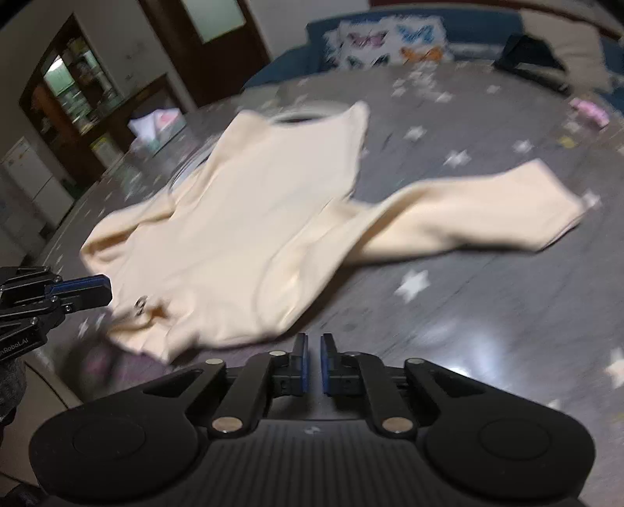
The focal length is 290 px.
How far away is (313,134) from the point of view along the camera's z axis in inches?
13.50

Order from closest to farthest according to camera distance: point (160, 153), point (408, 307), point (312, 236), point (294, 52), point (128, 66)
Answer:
1. point (408, 307)
2. point (312, 236)
3. point (160, 153)
4. point (294, 52)
5. point (128, 66)

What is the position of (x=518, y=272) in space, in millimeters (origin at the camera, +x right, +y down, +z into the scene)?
(140, 2, 160)

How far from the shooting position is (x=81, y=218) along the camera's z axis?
52.5cm

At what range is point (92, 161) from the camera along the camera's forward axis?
2.956 metres

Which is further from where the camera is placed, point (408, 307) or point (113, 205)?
point (113, 205)

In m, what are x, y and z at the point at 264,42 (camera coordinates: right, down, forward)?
(-0.337, -1.624, 1.586)

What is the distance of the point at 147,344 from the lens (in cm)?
21.2

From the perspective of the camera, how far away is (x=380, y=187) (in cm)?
24.9

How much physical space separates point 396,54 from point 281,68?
0.583 metres

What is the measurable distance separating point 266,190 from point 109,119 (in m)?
2.189

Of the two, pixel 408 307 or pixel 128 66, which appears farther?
pixel 128 66

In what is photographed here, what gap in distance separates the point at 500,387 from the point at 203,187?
0.379 metres

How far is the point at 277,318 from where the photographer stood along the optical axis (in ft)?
0.586

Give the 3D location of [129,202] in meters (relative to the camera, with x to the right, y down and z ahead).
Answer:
(-0.325, -0.119, 0.434)

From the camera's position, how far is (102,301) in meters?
0.199

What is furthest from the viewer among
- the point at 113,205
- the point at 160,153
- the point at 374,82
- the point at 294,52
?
the point at 294,52

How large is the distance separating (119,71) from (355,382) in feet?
10.318

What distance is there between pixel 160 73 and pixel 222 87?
604 millimetres

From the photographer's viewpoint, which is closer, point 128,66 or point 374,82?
point 374,82

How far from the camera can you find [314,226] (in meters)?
0.216

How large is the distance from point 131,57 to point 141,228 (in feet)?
8.792

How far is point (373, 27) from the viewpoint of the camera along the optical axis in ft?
3.635
